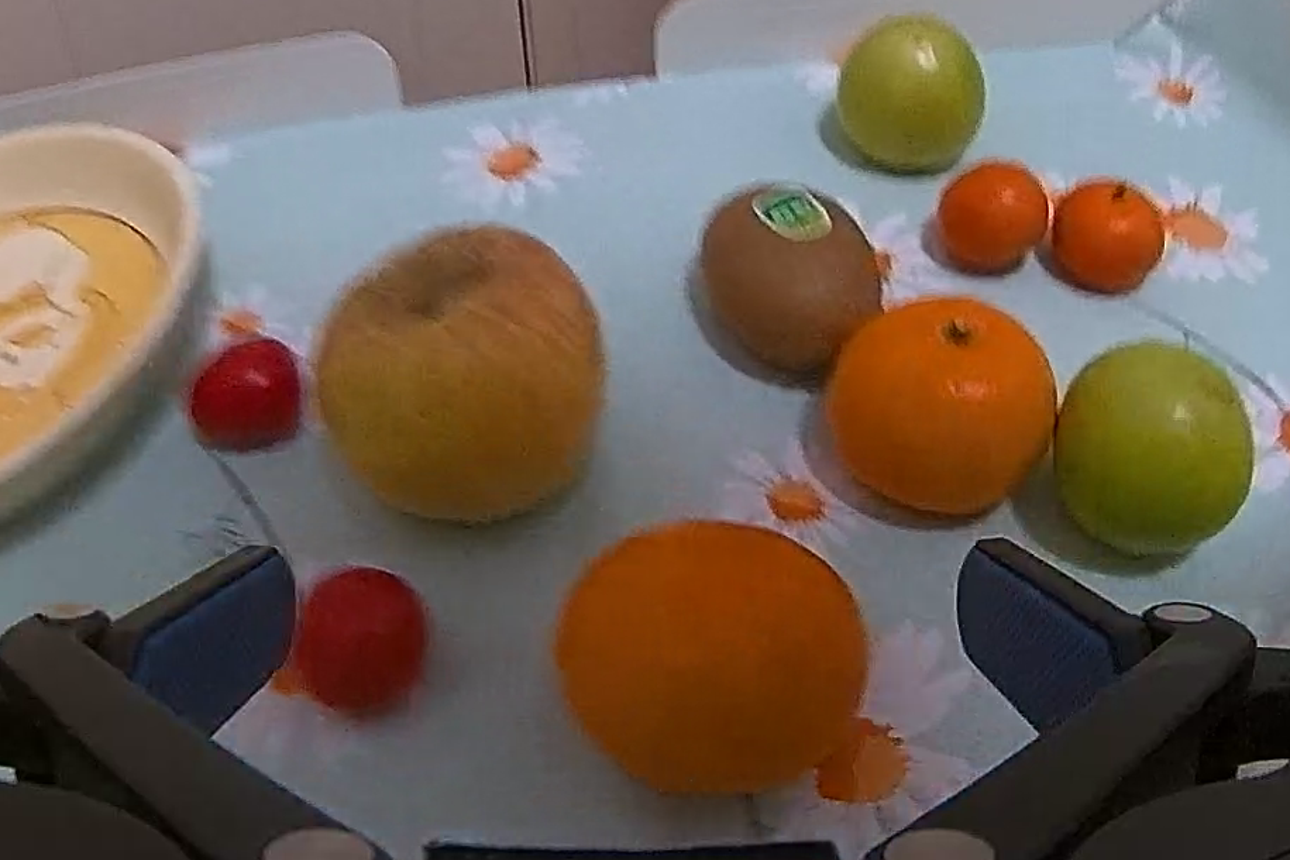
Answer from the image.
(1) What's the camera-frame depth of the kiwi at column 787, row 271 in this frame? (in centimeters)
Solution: The kiwi at column 787, row 271 appears at a camera distance of 28.4 cm.
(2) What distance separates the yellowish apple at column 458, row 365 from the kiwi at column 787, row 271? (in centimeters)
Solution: Between the yellowish apple at column 458, row 365 and the kiwi at column 787, row 271, the distance is 10.2 cm.
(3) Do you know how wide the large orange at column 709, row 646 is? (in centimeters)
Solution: The estimated width of the large orange at column 709, row 646 is 5.9 cm.
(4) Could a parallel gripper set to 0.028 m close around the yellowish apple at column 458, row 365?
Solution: no
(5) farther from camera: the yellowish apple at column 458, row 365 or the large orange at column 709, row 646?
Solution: Of the yellowish apple at column 458, row 365 and the large orange at column 709, row 646, the more remote from the camera is the yellowish apple.
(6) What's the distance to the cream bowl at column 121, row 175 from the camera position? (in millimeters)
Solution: Along the camera's viewing axis, the cream bowl at column 121, row 175 is 350 mm out.
